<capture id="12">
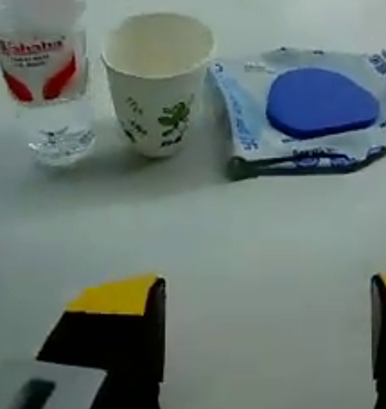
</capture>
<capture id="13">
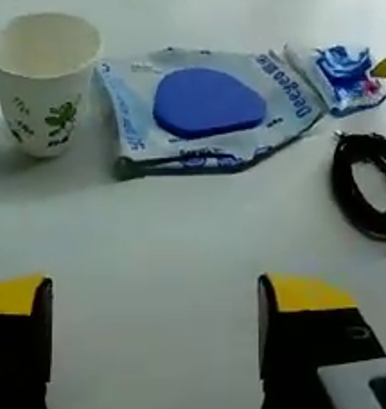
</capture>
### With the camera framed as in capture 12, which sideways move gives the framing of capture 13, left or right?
right

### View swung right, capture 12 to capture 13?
yes

